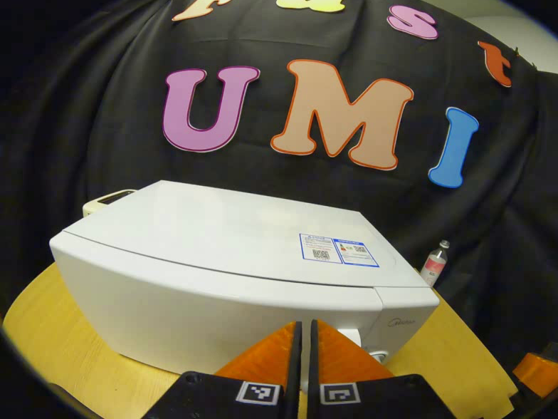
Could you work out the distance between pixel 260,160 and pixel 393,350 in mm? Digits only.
544
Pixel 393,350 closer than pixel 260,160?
yes
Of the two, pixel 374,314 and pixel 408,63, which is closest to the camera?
pixel 374,314
